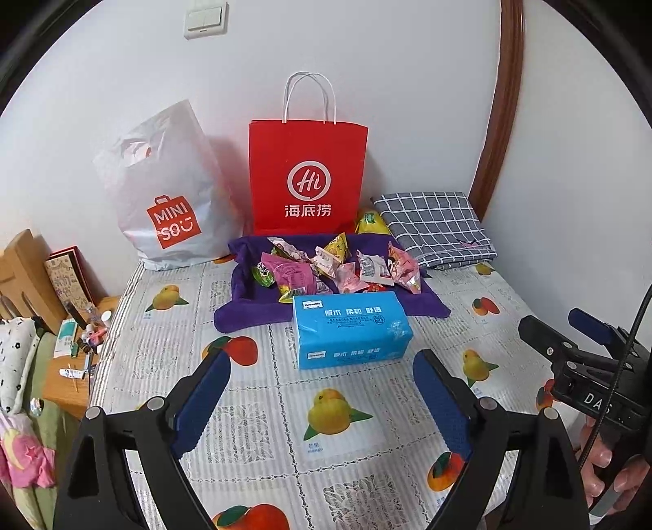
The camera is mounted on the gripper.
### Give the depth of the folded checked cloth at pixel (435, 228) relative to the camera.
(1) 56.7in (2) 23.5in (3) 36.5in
(2)

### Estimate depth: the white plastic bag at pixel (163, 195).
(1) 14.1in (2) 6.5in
(1)

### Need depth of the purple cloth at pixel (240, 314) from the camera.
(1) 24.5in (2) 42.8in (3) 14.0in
(3)

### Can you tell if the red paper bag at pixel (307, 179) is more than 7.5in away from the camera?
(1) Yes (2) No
(1)

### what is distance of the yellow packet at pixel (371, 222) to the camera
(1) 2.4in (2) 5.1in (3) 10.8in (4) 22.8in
(4)

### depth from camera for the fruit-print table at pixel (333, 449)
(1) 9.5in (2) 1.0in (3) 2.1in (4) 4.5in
(1)

